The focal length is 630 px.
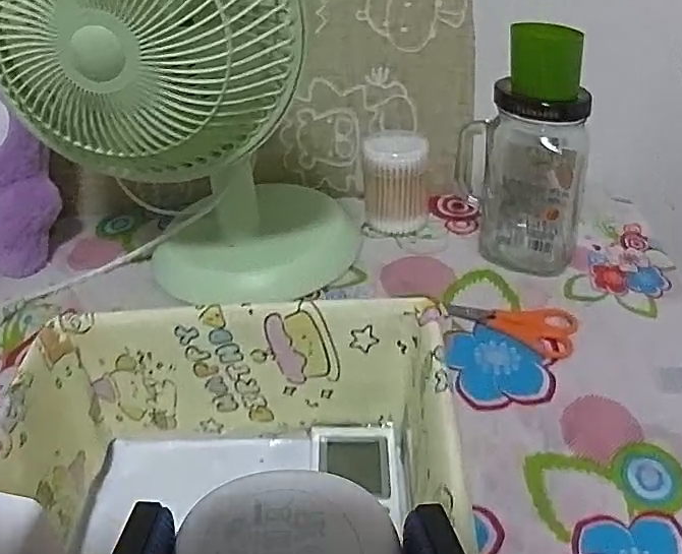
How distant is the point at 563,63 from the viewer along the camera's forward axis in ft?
1.288

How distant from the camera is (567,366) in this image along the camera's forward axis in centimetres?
39.2

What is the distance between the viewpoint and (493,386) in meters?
0.381

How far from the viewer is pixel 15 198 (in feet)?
1.636

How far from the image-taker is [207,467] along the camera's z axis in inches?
12.84

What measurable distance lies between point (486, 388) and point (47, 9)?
0.346 meters

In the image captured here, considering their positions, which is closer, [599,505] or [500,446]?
[599,505]

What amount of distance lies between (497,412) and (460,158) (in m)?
0.287

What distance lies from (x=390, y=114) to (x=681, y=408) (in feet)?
1.171

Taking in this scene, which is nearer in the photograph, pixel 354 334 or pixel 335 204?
pixel 354 334

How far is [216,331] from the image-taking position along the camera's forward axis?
300mm

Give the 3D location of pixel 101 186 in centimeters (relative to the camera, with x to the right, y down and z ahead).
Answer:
(-24.2, -9.7, 60.4)

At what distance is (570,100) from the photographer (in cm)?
40.8

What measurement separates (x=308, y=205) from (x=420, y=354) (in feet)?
0.931

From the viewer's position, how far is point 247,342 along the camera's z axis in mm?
303

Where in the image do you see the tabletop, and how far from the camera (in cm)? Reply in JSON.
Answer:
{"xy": [649, 439], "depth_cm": 33.5}

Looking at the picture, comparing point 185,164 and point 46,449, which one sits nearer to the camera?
point 46,449

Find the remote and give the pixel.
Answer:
(359, 465)

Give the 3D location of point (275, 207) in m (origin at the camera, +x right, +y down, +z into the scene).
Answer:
(-0.056, -0.060, 0.536)
